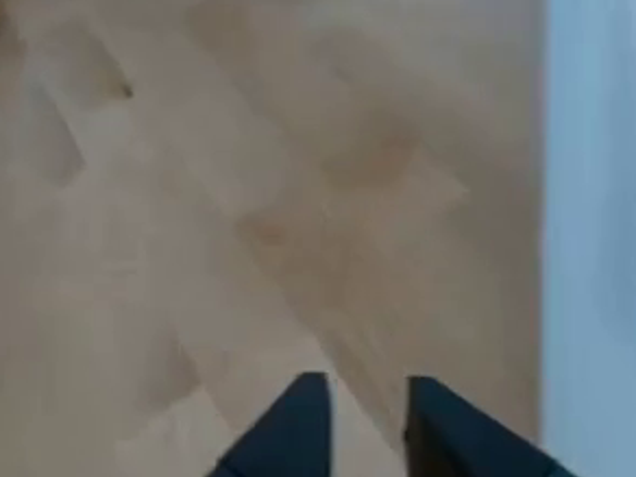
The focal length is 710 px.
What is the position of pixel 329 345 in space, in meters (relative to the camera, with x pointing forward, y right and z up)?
(0.255, 0.004, -0.039)

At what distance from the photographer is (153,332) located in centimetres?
28.2

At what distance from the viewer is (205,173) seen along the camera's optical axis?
337 mm

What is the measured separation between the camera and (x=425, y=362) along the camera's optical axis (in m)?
0.240

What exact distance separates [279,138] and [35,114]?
163 millimetres

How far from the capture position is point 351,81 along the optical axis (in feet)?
1.154

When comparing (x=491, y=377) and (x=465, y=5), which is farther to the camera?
(x=465, y=5)

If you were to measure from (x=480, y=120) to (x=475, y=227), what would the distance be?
61 mm

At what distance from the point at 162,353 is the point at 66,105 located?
0.199m

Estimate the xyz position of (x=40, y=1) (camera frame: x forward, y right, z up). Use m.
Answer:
(0.499, -0.195, 0.166)

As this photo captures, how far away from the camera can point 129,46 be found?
0.428 metres

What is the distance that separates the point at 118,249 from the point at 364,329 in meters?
0.128

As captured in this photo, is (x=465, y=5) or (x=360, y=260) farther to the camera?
(x=465, y=5)

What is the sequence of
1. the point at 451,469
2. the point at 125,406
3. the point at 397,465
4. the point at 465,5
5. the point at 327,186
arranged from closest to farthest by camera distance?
the point at 451,469 < the point at 397,465 < the point at 125,406 < the point at 327,186 < the point at 465,5

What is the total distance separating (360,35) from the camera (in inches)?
14.76

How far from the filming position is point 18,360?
0.291 meters

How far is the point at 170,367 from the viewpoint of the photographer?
26.8 centimetres

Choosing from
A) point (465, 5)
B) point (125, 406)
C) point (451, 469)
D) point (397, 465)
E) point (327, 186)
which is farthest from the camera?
point (465, 5)

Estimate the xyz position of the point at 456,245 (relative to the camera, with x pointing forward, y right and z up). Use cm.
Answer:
(27.0, 5.2, -0.3)

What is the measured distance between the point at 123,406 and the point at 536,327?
153 millimetres

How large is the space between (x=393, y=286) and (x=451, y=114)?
9.5 cm

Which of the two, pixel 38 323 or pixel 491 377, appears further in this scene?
pixel 38 323

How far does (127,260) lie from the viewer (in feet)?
1.025
